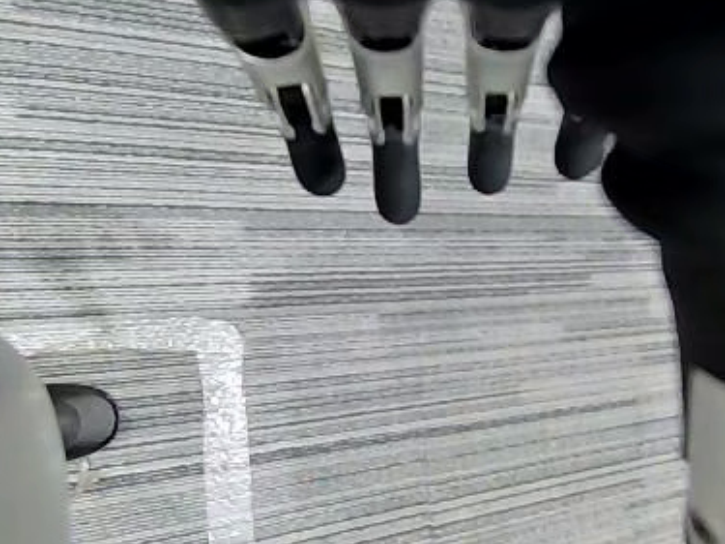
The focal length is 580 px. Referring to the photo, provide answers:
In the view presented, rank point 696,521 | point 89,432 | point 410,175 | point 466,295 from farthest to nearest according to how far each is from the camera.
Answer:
1. point 466,295
2. point 89,432
3. point 410,175
4. point 696,521

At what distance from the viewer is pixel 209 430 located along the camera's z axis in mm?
562

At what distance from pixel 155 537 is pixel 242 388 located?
14.7cm

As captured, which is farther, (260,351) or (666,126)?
(260,351)

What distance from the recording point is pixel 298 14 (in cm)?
11.5

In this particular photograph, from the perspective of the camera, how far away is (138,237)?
56.8 cm

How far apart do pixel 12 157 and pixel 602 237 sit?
0.641 metres

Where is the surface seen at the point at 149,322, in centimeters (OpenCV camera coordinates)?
(-18.8, 4.7, 56.1)

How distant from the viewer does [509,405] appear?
2.189 ft

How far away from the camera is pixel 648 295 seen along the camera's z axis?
762 mm

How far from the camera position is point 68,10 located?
0.578 meters

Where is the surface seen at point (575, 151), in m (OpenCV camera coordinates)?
(0.054, -0.030, 0.143)

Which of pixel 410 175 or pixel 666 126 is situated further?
pixel 410 175

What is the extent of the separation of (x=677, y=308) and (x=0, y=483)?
0.201 m

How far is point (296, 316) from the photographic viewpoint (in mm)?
602

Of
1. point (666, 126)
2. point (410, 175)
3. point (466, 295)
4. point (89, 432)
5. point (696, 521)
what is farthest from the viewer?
point (466, 295)

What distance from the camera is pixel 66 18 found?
576 mm

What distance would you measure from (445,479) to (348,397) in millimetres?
146

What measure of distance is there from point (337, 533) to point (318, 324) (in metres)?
0.213

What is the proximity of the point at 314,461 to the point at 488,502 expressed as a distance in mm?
212

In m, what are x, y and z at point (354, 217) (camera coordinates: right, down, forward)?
(-0.005, -0.057, 0.638)

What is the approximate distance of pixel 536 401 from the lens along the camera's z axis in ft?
2.228

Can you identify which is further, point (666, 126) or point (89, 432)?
point (89, 432)
